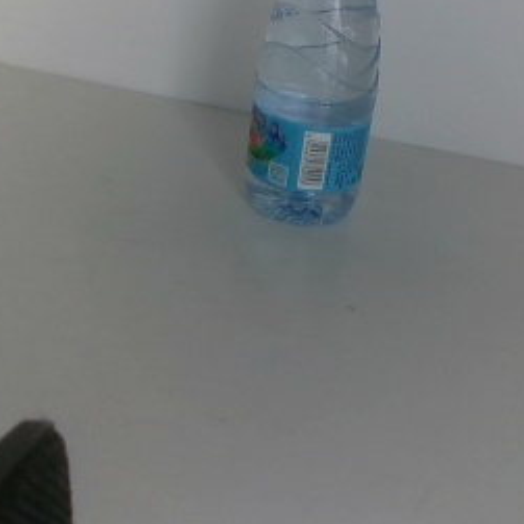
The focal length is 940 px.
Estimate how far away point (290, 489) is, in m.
0.34
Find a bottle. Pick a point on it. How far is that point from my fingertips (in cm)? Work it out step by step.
Where the fingertips would meet: at (312, 491), depth ~ 11.9 cm
Bottle: at (317, 86), depth ~ 48.4 cm
Ahead = object depth - fingertip depth = 48.4 - 11.9 = 36.5 cm
Right of the fingertips ~ 2.5 cm
Down from the fingertips ~ -11.0 cm
Straight-line distance = sqrt(ahead**2 + right**2 + down**2) = sqrt(36.5**2 + 2.5**2 + (-11.0)**2) = 38.2 cm
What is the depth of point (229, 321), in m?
0.43
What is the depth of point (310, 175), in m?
0.50
